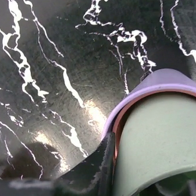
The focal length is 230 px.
(1) Estimate how far the pink cup @ (191,89) sits to the left or right of the gripper tips.
[1] 4 centimetres right [2] 4 centimetres left
Solution: [1] 4 centimetres right
(2) Along the approach vector, what's the offset from the TCP to the pink cup @ (191,89) (cm)? A rough figure will do.
Solution: 2 centimetres.
